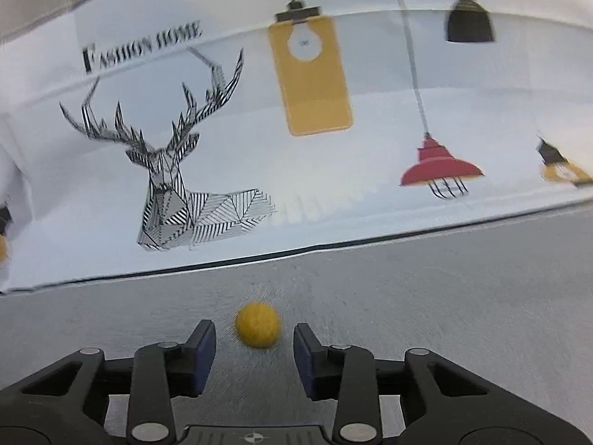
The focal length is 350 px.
> With the gripper opened to 0.04 metres, will the small yellow fruit fit between the fingers? True or false?
true
> For this image, determine the depth of the small yellow fruit. In meters, please.
0.199
